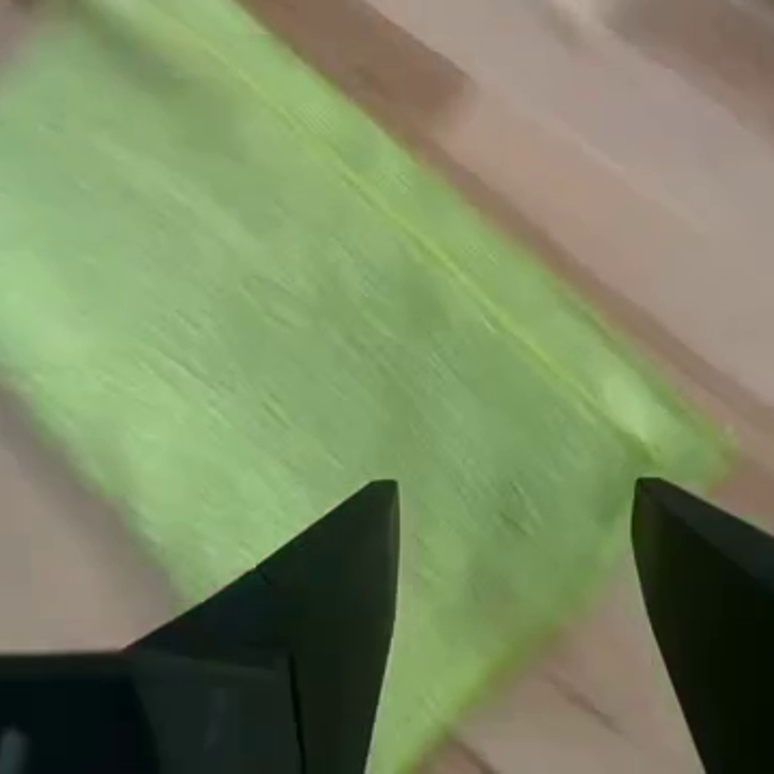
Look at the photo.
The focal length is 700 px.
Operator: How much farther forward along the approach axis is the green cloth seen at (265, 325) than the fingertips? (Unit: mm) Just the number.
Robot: 141
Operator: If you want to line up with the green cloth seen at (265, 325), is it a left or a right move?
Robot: left
